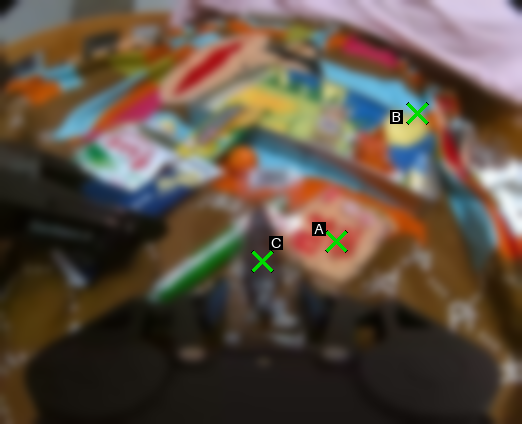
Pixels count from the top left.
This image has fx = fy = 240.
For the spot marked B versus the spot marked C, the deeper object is the spot marked B.
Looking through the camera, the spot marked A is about 18 cm away.
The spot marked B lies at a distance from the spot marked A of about 43 cm.
